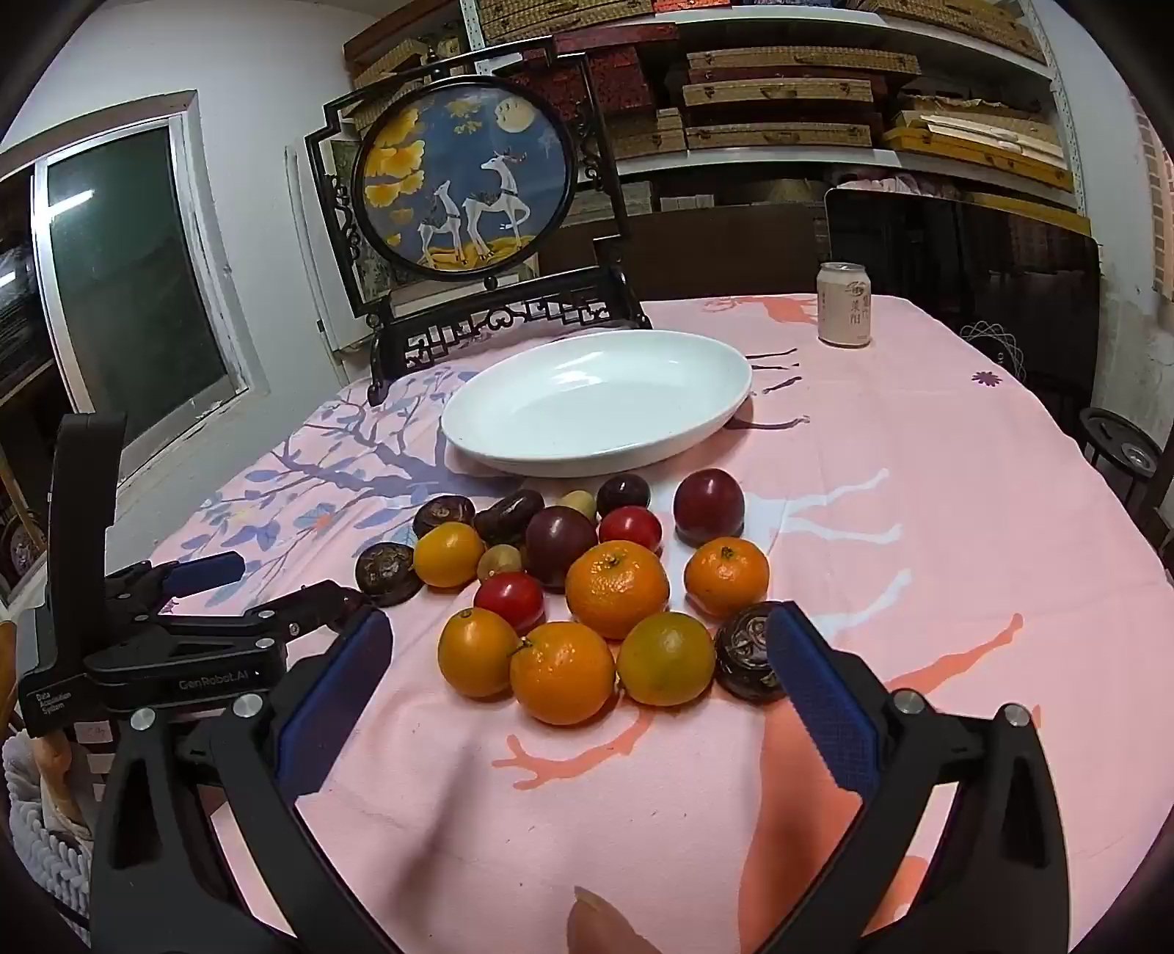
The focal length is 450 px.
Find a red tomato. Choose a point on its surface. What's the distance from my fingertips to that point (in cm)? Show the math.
Where the fingertips would meet: at (585, 603), depth ≈ 12.9 cm
Red tomato: at (507, 594), depth ≈ 20.0 cm
Forward = object depth − fingertip depth = 20.0 − 12.9 = 7.1 cm
Right of the fingertips ≈ -3.5 cm
Down from the fingertips ≈ 1.6 cm
Total distance = √(forward² + right² + down²) = √(7.1² + (-3.5)² + 1.6²) = 8.1 cm
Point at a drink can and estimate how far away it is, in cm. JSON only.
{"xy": [845, 289], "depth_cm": 39.2}
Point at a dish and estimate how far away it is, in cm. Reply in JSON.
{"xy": [605, 402], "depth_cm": 39.4}
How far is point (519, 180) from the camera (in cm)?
50.7
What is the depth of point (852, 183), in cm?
87.9
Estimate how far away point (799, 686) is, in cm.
8.5
